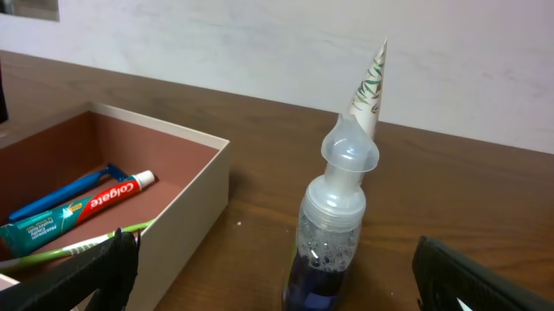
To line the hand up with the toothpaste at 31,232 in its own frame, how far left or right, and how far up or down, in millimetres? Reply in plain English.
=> The sideways and vertical offset from the gripper's axis to the toothpaste at 31,232 is 232 millimetres left and 107 millimetres down.
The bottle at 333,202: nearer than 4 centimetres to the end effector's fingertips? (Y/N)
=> N.
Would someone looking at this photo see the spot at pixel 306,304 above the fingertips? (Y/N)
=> N.
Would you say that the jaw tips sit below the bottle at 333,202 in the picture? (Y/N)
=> Y.
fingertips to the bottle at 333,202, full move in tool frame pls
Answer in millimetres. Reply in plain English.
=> The TCP reaches the bottle at 333,202 after a tool-frame translation of 35 millimetres right, 26 millimetres down and 71 millimetres forward.
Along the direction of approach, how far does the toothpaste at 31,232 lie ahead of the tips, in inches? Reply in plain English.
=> Moving straight along its axis, the tool tip reaches the level of the toothpaste at 31,232 after 5.4 inches.
